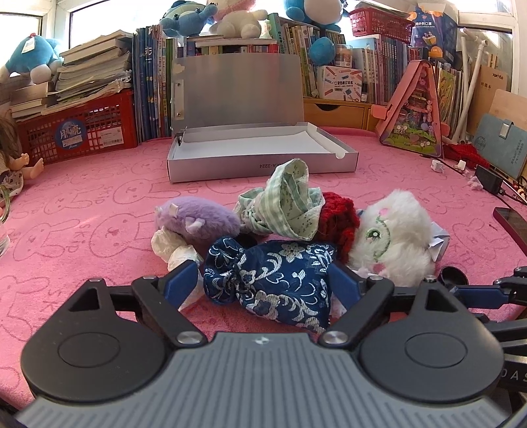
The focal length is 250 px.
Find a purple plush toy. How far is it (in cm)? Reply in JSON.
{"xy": [198, 219], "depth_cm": 18.2}
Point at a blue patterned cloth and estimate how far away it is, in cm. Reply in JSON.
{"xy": [277, 280], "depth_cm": 14.5}
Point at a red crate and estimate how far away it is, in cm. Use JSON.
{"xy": [368, 21], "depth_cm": 54.1}
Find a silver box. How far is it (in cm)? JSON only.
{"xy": [255, 140], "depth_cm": 52.8}
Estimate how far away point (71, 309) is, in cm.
6.4
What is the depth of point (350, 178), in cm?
36.8
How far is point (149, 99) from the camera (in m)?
0.50
